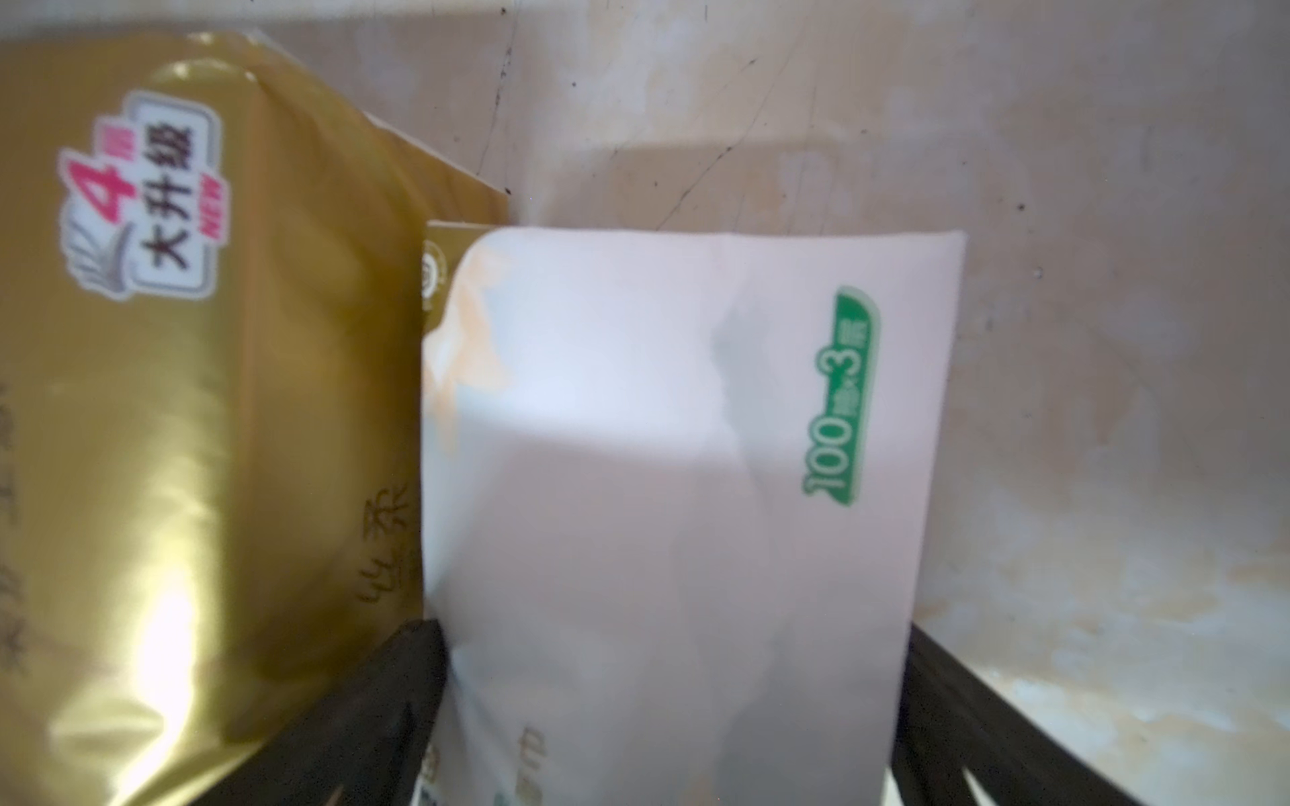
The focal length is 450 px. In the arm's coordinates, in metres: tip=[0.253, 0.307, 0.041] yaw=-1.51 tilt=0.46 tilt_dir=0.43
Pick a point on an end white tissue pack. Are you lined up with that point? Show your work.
End white tissue pack: at (682, 395)
Where the gripper would land: (671, 585)
Error right in the picture ≈ 0.008 m
Error up in the picture ≈ 0.052 m
Picture right, in the arm's axes = (cos(yaw), sin(yaw)) = (cos(-1.51), sin(-1.51)) = (0.061, -0.998)
Picture up, in the arm's axes = (-sin(yaw), cos(yaw)) = (0.998, 0.061)
Move = error right × picture right + error up × picture up = 0.008 × (0.061, -0.998) + 0.052 × (0.998, 0.061) = (0.052, -0.005) m
Target = tip + move = (0.253, 0.307) + (0.052, -0.005) = (0.305, 0.302) m
Length of the move = √(0.052² + (-0.005)²) = 0.052 m
Lined up (within 0.02 m)? 0.052 ≥ 0.02, so no
